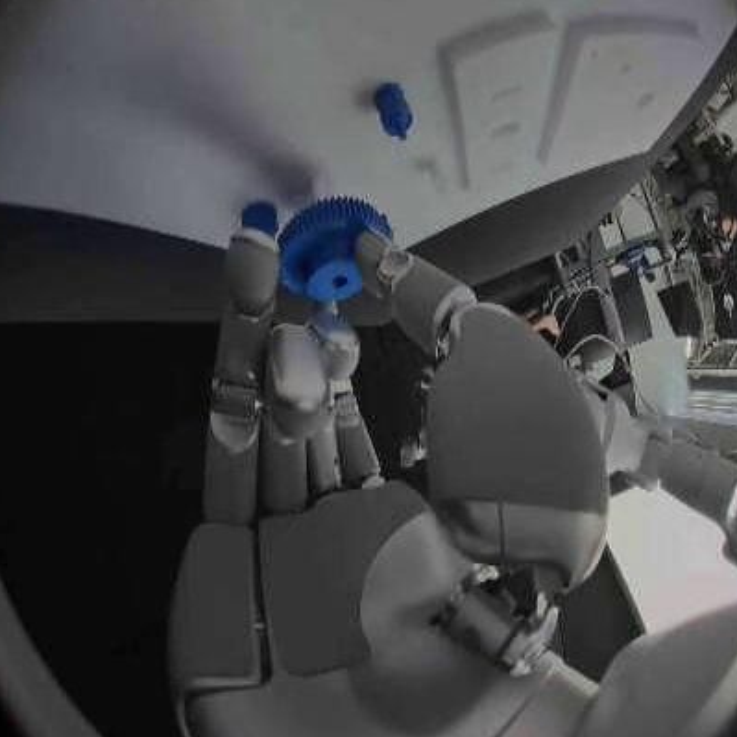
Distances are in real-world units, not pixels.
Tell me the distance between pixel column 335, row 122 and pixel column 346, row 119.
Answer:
around 0.5 centimeters
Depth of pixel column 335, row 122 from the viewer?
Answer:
around 9.1 centimeters
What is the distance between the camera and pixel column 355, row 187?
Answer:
around 13.9 centimeters
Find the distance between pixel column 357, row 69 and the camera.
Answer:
around 6.8 centimeters
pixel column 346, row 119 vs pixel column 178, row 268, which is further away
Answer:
pixel column 178, row 268
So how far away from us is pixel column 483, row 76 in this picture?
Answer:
around 6.9 centimeters
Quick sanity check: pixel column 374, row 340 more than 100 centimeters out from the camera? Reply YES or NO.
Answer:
YES
